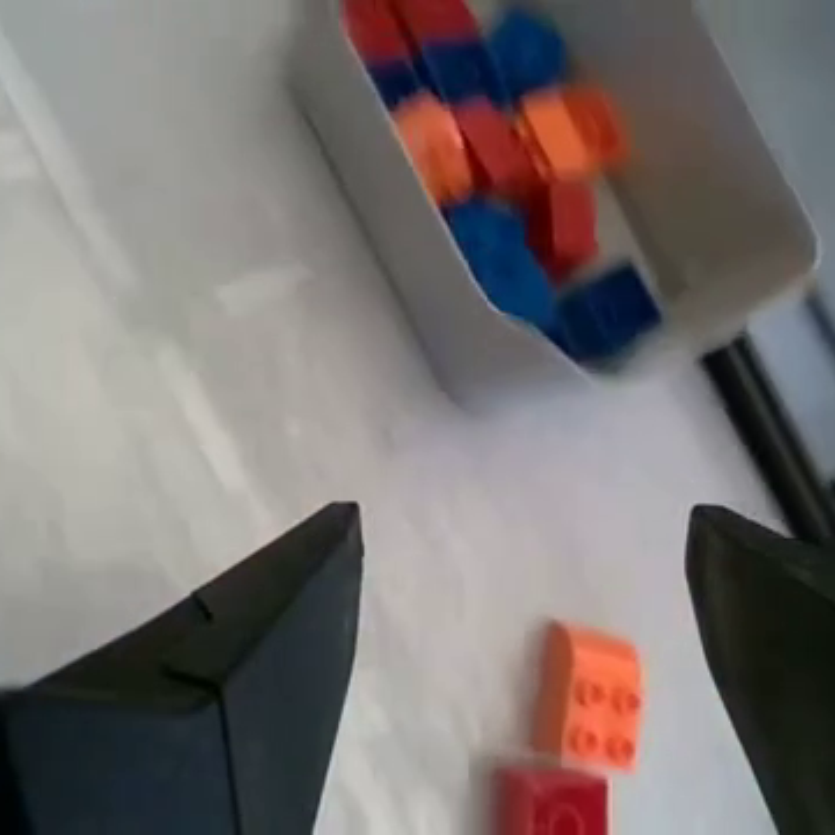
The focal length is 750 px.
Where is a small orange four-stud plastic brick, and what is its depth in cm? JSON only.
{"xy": [592, 699], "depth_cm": 27.2}
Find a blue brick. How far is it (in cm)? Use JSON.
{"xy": [529, 54], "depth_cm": 32.2}
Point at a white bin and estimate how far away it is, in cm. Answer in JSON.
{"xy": [715, 216], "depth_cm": 31.4}
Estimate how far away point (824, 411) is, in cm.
164.9
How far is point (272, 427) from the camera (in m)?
0.266
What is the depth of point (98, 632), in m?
0.230
